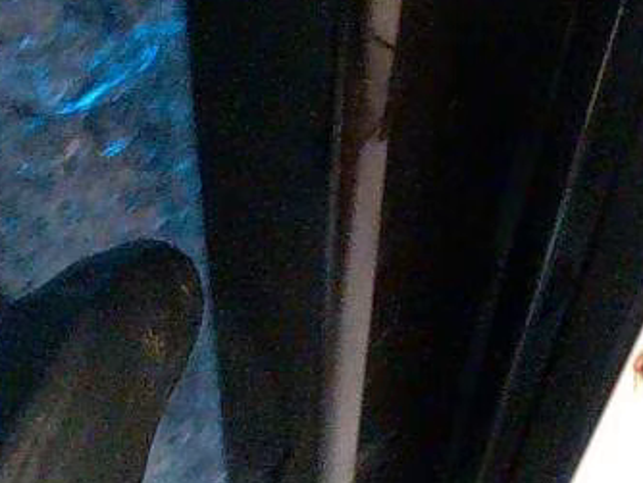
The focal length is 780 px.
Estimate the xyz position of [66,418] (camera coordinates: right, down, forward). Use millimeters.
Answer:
(-22, 15, 67)

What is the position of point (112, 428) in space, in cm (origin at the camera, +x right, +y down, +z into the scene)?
(-2.0, 1.8, 7.7)

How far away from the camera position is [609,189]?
117 mm

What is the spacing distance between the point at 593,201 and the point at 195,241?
63 mm

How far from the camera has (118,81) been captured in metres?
0.104

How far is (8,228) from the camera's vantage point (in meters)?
0.121

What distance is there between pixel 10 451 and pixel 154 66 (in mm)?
54

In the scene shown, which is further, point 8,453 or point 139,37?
point 139,37

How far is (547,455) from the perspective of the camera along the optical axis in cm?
15.5

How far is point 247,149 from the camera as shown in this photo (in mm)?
108

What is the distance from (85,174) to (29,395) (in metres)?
0.054

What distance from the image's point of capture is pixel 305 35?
0.092 metres

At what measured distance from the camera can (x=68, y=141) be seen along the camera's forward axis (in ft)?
0.361

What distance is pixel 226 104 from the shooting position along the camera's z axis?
102 millimetres

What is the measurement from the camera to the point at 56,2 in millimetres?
96

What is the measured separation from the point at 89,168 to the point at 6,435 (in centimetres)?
5.8

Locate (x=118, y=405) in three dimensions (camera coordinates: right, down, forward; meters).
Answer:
(-0.020, 0.016, 0.078)

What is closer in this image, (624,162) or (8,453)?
(8,453)
